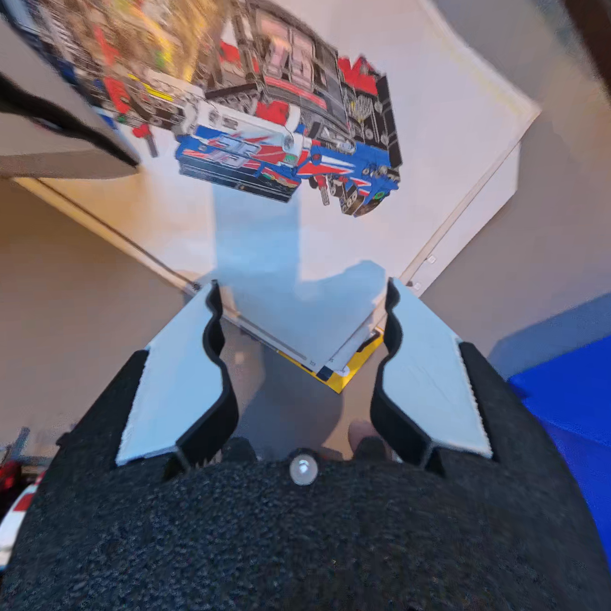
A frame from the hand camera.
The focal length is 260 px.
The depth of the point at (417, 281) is 16.8 centimetres.
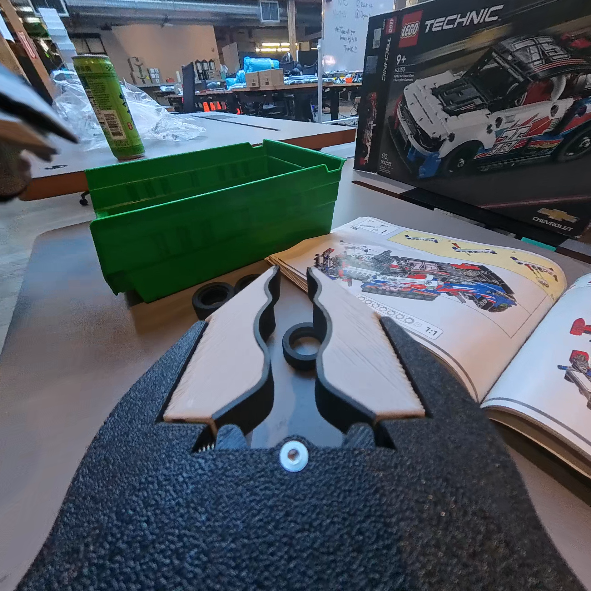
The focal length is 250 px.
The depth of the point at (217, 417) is 6.3 centimetres.
